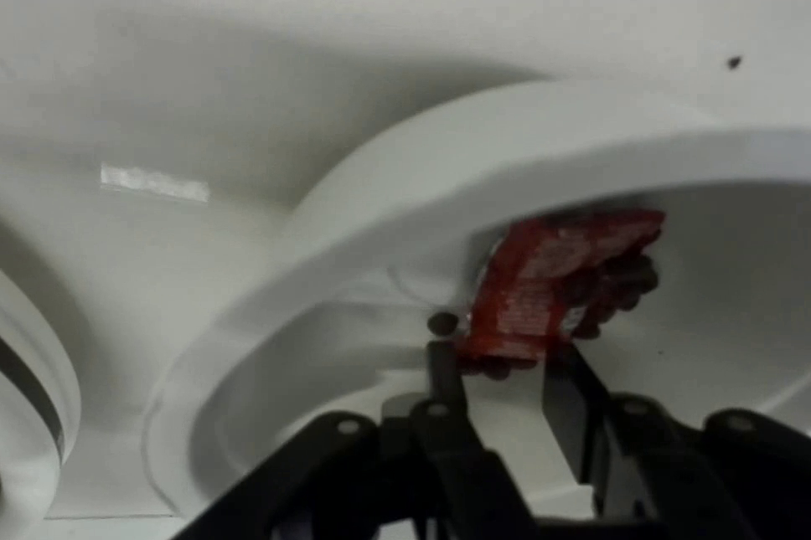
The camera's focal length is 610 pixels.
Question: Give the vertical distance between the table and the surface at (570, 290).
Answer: It's 2.0 cm up.

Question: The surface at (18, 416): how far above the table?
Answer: It's 2.9 cm up.

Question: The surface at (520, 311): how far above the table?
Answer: Its height is 2.0 cm.

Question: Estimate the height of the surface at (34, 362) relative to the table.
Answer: It's 1.8 cm up.

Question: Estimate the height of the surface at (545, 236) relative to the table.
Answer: Its height is 1.9 cm.

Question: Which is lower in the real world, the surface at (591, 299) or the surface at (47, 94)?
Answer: It's the surface at (47, 94).

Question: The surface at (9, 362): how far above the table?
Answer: It's 2.3 cm up.

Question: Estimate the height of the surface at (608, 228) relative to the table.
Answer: It's 1.9 cm up.

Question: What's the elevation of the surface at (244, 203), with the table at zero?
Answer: It's 0.0 cm up.

